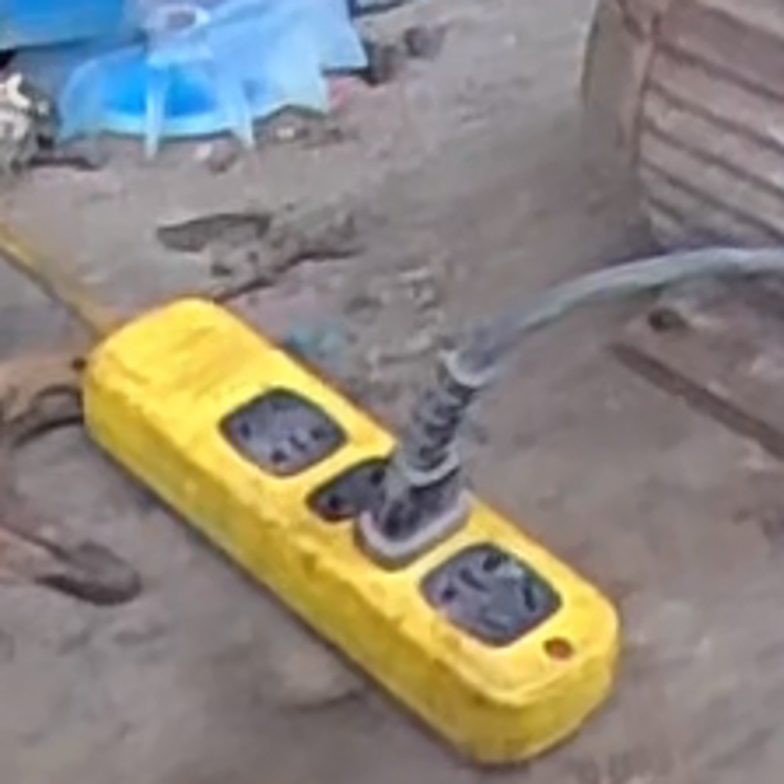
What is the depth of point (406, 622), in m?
0.625
